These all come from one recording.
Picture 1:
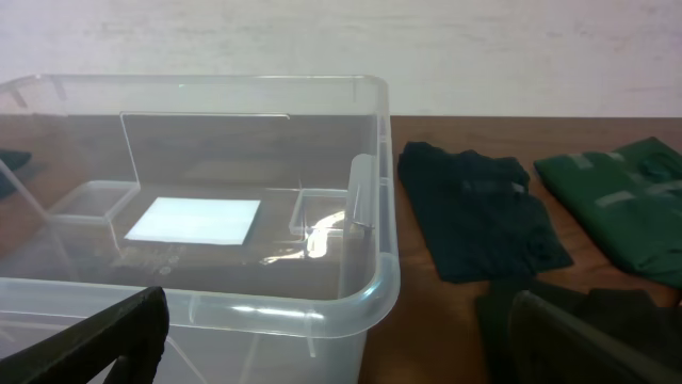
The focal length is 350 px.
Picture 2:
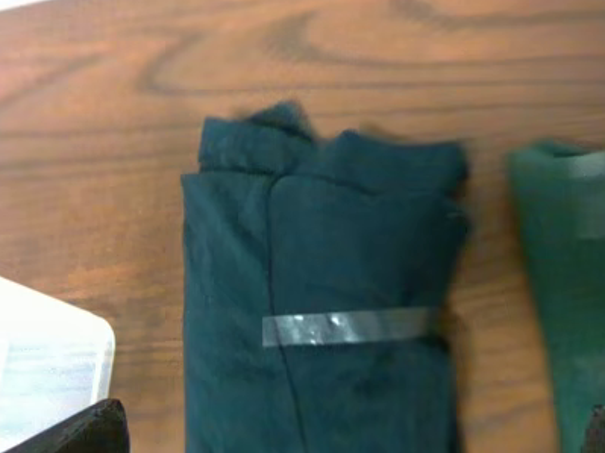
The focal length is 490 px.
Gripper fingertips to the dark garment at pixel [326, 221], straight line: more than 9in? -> no
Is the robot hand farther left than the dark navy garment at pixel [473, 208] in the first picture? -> yes
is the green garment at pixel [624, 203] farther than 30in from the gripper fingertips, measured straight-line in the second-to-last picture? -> no
